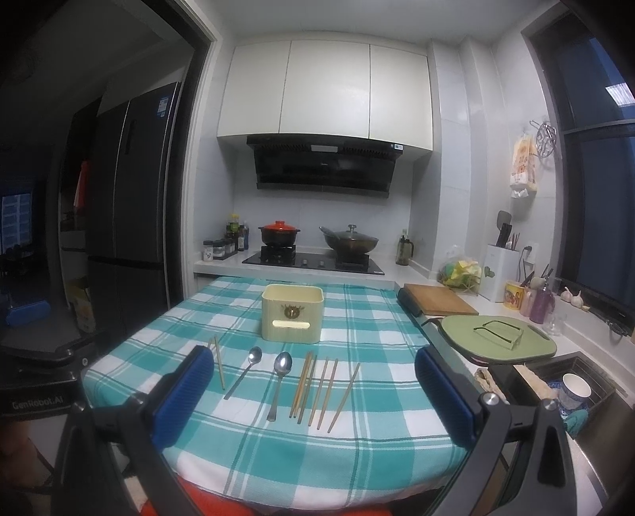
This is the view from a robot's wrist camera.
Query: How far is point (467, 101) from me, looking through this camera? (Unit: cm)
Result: about 93.3 cm
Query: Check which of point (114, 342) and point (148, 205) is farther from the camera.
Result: point (114, 342)
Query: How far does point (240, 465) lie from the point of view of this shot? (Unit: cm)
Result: about 26.1 cm
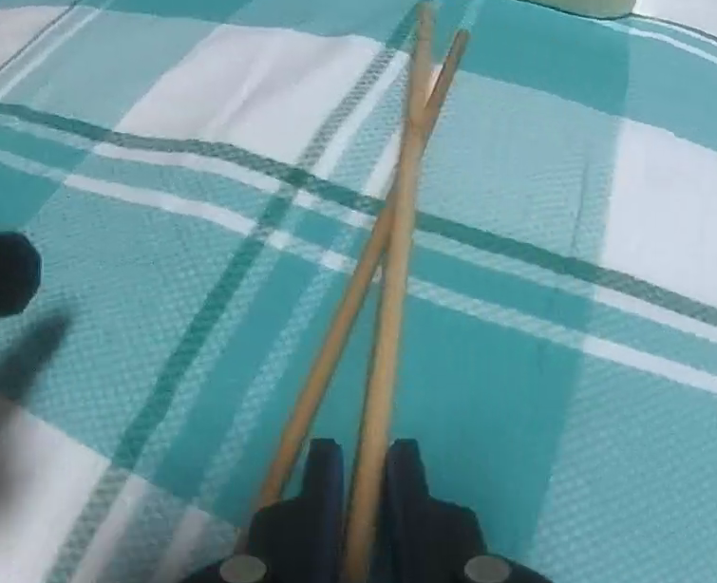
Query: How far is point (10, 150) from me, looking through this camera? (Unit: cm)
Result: about 19.0 cm
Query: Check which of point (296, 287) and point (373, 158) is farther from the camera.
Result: point (373, 158)
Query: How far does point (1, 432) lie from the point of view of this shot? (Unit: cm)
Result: about 12.8 cm
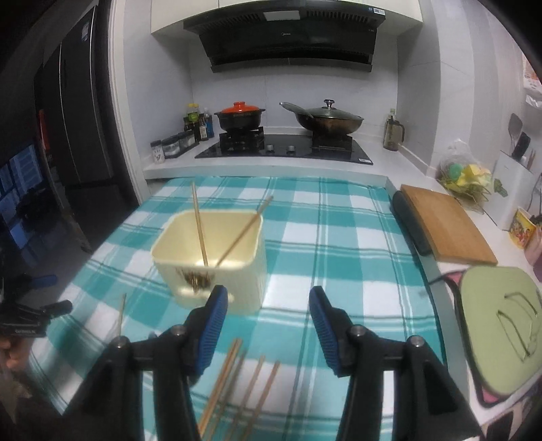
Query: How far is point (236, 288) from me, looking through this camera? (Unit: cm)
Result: about 27.8 cm
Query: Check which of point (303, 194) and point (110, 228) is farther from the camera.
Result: point (110, 228)
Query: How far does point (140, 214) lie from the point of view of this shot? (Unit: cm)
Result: about 61.1 cm
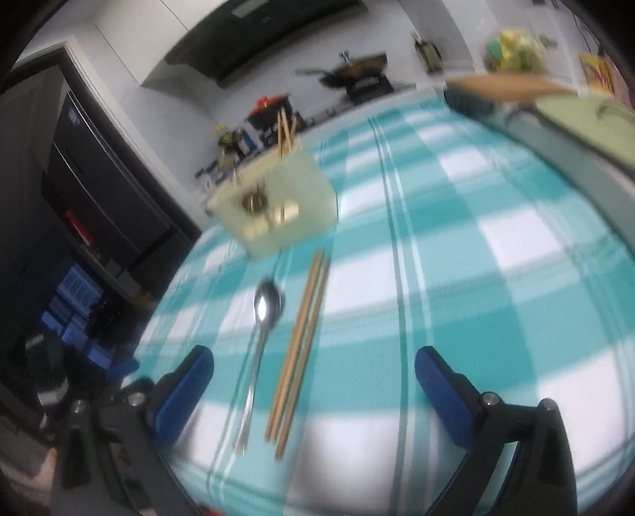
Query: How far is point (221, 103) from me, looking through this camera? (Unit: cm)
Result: about 111.0 cm
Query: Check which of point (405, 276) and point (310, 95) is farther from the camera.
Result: point (310, 95)
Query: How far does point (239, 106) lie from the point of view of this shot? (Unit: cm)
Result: about 113.0 cm
